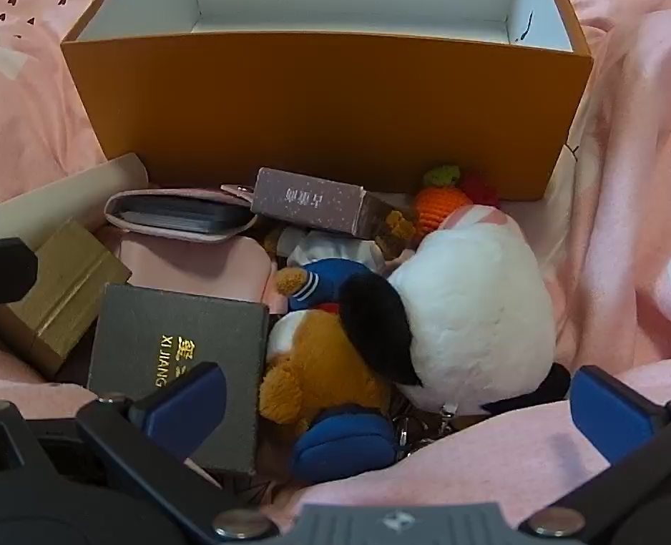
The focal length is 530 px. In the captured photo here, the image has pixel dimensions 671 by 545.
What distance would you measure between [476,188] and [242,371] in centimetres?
17.3

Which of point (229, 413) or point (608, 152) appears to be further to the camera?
point (608, 152)

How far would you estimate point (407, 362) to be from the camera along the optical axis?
21.2 cm

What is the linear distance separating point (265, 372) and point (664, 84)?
266 millimetres

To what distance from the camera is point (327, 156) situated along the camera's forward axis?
318 mm

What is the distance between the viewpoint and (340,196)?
25.4 cm

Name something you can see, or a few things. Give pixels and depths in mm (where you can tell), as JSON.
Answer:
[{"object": "crocheted carrot", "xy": [442, 202]}, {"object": "purple carton", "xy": [308, 198], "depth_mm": 258}, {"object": "panda plush", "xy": [474, 309], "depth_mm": 208}, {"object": "pink card wallet", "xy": [179, 217], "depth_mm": 262}, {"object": "open orange box", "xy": [331, 101], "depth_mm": 282}, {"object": "gold box", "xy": [66, 288], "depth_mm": 226}]

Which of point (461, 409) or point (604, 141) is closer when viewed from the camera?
point (461, 409)

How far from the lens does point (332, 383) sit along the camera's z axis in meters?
0.22

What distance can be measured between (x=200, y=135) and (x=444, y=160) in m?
0.15

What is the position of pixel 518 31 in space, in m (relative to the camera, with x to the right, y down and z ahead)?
(0.141, -0.191, 0.376)

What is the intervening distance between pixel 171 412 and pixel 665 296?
0.764 ft

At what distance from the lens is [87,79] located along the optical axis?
0.921 ft

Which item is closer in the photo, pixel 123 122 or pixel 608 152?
pixel 608 152

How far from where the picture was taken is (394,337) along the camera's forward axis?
21.1cm

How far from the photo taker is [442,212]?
0.971ft

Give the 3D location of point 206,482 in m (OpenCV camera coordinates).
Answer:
(-0.019, 0.029, 0.070)

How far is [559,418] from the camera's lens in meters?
0.17
